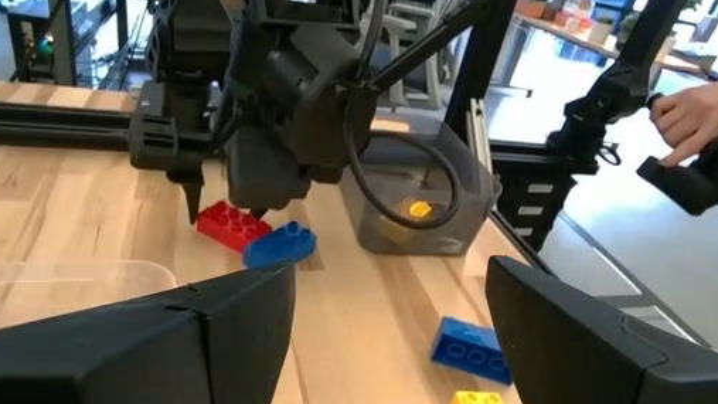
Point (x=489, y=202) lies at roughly 45.8 cm from the camera.
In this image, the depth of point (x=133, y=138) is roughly 34.0 cm.
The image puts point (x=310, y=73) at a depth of 28.1 cm.
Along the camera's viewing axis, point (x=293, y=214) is 49.2 cm out.
